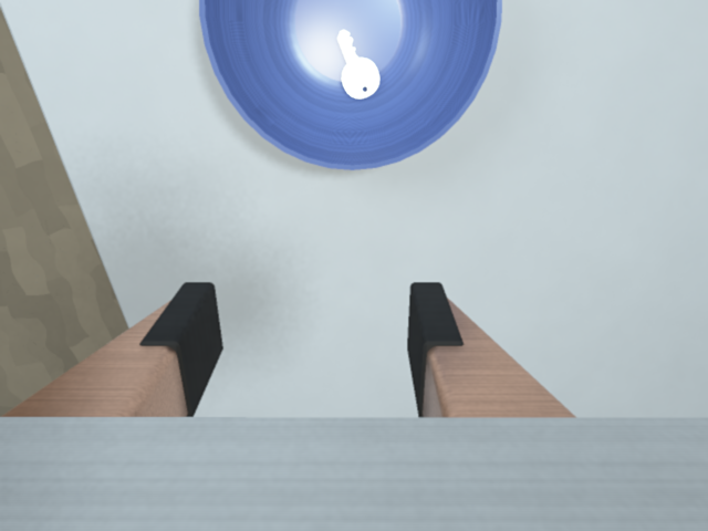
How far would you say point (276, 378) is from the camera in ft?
1.311

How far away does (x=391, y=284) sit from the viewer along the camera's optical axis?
375 millimetres

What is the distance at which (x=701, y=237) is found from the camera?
0.380 meters

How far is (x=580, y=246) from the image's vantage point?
375 millimetres

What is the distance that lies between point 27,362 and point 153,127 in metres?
1.118

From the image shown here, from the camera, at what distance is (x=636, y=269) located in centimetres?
38.7

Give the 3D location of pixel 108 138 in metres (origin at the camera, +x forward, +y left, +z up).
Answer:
(0.318, 0.162, 0.084)

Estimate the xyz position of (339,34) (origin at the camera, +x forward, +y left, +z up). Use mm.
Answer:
(297, 9, 143)

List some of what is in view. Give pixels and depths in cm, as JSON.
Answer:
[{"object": "key", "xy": [356, 70], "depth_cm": 30.5}, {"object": "bowl", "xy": [308, 62], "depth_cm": 30.6}]

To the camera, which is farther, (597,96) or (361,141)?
(597,96)

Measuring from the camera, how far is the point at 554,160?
1.139 ft

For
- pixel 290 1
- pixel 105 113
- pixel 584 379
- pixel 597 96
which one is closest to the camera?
pixel 290 1

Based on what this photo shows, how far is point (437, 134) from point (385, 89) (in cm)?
5.6

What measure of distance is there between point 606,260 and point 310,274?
235mm

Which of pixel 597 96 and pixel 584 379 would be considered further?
pixel 584 379

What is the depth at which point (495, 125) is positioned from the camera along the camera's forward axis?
13.15 inches

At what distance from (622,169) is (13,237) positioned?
1162mm

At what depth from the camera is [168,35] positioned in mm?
298
